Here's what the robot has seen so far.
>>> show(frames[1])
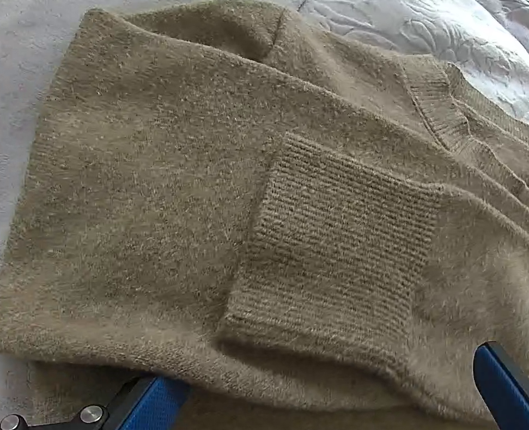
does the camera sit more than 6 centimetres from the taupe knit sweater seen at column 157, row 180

Yes.

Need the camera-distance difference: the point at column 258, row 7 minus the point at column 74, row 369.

By about 5.7 centimetres.

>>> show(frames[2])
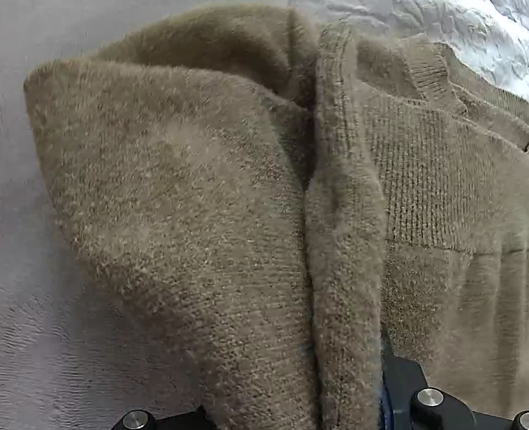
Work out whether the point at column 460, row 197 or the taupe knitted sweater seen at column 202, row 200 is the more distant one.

The point at column 460, row 197 is further.

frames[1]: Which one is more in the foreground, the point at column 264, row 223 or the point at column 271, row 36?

The point at column 264, row 223, by the look of it.

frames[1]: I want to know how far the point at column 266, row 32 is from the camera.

Roughly 15.3 centimetres.

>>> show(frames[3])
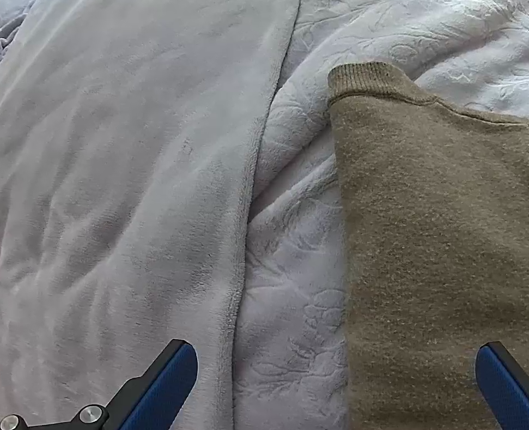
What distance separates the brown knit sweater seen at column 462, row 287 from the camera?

Approximately 16.7 centimetres.

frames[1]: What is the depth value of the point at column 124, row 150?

12.4 centimetres or so.

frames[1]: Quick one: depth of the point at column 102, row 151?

Roughly 12.1 centimetres from the viewpoint.

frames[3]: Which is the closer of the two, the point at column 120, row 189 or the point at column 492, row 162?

The point at column 492, row 162 is nearer.

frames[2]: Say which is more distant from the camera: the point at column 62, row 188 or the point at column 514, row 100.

Probably the point at column 514, row 100.

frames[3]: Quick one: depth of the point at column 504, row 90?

21.6 centimetres.

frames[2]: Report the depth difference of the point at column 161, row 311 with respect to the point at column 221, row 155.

My estimate is -2.7 centimetres.

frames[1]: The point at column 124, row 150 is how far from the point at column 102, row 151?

Close to 0.9 centimetres.

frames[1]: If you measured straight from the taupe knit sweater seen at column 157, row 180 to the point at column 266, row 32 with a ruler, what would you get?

~9.1 centimetres

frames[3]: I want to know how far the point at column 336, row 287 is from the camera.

The point at column 336, row 287 sits about 20.6 centimetres away.

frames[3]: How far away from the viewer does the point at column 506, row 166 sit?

The camera is 17.9 centimetres from the point at column 506, row 166.

